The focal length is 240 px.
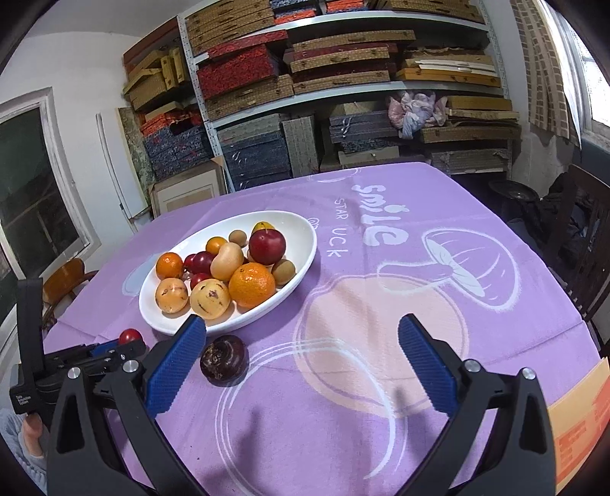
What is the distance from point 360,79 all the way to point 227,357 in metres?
1.327

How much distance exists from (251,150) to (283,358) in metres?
1.338

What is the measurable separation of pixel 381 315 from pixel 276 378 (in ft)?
0.365

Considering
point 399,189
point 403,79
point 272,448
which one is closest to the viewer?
point 272,448

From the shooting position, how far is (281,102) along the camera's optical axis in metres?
1.098

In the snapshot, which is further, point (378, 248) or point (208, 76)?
point (208, 76)

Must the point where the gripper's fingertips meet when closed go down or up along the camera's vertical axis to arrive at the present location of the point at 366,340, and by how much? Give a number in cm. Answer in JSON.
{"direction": "down", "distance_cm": 4.0}

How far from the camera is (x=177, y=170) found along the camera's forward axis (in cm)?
144.3

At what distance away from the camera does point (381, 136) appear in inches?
44.43

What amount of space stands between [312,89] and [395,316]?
49.13 inches

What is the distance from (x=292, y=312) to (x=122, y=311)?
0.990 ft

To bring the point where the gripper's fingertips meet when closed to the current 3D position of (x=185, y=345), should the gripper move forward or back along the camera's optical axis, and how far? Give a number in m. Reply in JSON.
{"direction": "back", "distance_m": 0.041}

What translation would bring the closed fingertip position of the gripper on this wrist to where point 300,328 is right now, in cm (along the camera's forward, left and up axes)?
(8.7, 0.2, -3.7)

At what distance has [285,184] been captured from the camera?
2.075ft

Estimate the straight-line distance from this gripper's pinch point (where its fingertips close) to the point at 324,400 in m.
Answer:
0.080

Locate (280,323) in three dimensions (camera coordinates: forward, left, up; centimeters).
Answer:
(22.9, 2.1, -7.2)

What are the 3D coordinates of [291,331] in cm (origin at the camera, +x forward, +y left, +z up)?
(21.7, 1.0, -7.7)

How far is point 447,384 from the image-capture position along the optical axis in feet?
0.197

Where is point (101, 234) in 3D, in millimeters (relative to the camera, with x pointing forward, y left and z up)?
(1074, 1256, 105)

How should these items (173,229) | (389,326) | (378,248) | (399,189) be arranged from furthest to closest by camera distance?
(173,229)
(399,189)
(378,248)
(389,326)

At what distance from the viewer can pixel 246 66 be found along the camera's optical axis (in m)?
0.914

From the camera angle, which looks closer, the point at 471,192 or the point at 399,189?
the point at 399,189

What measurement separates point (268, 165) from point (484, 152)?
1312 mm

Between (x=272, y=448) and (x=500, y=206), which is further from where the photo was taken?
(x=500, y=206)

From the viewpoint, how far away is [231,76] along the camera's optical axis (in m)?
0.949

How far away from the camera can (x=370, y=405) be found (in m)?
0.137

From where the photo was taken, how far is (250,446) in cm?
12.5
